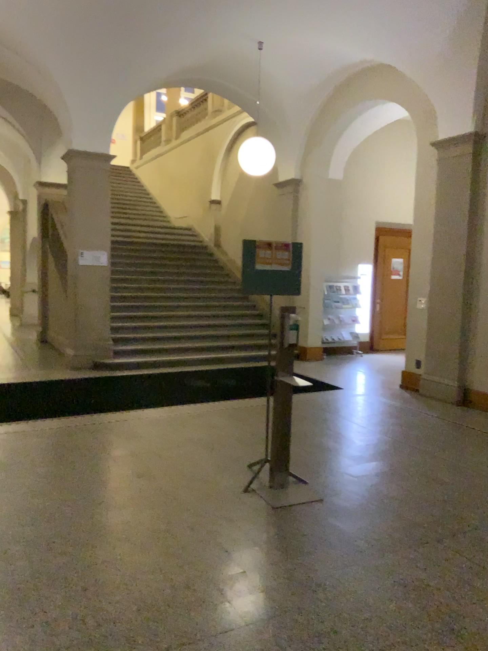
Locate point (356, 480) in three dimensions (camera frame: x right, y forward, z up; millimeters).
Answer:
(856, 4113, -1230)

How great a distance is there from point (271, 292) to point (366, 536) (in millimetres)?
1783

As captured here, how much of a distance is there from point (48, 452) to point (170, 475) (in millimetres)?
1154

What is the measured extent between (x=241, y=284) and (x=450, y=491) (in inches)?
84.8

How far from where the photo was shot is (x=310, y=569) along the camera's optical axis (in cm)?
289

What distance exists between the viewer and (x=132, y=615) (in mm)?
2467

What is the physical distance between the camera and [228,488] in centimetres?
393

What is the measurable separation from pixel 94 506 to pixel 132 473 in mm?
615

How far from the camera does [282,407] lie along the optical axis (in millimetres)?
3850

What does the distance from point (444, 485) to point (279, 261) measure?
2087 millimetres

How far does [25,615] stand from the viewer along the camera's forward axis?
2.45 meters

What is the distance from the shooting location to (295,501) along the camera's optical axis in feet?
12.2

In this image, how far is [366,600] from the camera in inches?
104

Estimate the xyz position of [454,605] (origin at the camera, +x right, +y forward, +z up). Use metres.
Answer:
(1.02, 2.62, -1.38)

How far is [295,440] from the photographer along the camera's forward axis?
16.3 feet

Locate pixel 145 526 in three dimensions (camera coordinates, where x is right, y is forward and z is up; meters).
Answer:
(-0.60, 3.30, -1.27)

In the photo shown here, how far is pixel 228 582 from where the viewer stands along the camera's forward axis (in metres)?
2.76
